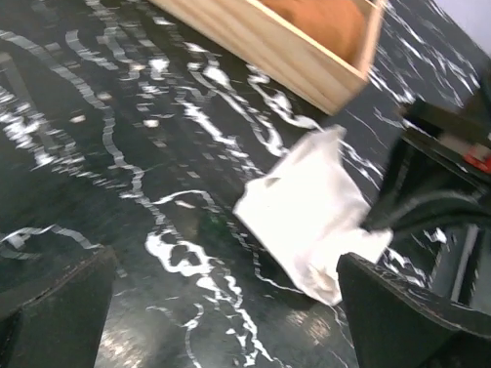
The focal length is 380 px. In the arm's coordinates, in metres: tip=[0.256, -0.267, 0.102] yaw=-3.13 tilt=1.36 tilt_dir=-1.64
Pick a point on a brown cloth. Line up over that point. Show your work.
Brown cloth: at (332, 20)
Where the gripper would land: (167, 311)
Gap right in the picture ≈ 0.106 m
Gap up in the picture ≈ 0.248 m
Picture right, in the arm's axes = (cos(yaw), sin(yaw)) = (cos(-3.13), sin(-3.13)) = (-1.000, -0.012)
Picture up, in the arm's axes = (-sin(yaw), cos(yaw)) = (0.012, -1.000)
Move = gap right × picture right + gap up × picture up = 0.106 × (-1.000, -0.012) + 0.248 × (0.012, -1.000) = (-0.103, -0.249) m
Goal = tip + move = (0.256, -0.267) + (-0.103, -0.249) = (0.153, -0.516) m
Length of the move = √((-0.103)² + (-0.249)²) = 0.269 m
Lined up before moving (within 0.02 m)? 0.269 ≥ 0.02, so no
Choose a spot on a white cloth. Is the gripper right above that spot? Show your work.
White cloth: at (304, 210)
Where the gripper would land: (167, 311)
Gap right in the picture ≈ 0.096 m
Gap up in the picture ≈ 0.085 m
Picture right, in the arm's axes = (cos(yaw), sin(yaw)) = (cos(-3.13), sin(-3.13)) = (-1.000, -0.012)
Picture up, in the arm's axes = (-sin(yaw), cos(yaw)) = (0.012, -1.000)
Move = gap right × picture right + gap up × picture up = 0.096 × (-1.000, -0.012) + 0.085 × (0.012, -1.000) = (-0.095, -0.086) m
Goal = tip + move = (0.256, -0.267) + (-0.095, -0.086) = (0.161, -0.353) m
Length of the move = √((-0.095)² + (-0.086)²) = 0.128 m
Lined up (within 0.02 m)? 0.128 ≥ 0.02, so no
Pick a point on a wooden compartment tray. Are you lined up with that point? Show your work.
Wooden compartment tray: at (222, 9)
Where the gripper would land: (167, 311)
Gap right in the picture ≈ 0.012 m
Gap up in the picture ≈ 0.233 m
Picture right, in the arm's axes = (cos(yaw), sin(yaw)) = (cos(-3.13), sin(-3.13)) = (-1.000, -0.012)
Picture up, in the arm's axes = (-sin(yaw), cos(yaw)) = (0.012, -1.000)
Move = gap right × picture right + gap up × picture up = 0.012 × (-1.000, -0.012) + 0.233 × (0.012, -1.000) = (-0.009, -0.233) m
Goal = tip + move = (0.256, -0.267) + (-0.009, -0.233) = (0.247, -0.500) m
Length of the move = √((-0.009)² + (-0.233)²) = 0.233 m
Lined up (within 0.02 m)? 0.233 ≥ 0.02, so no
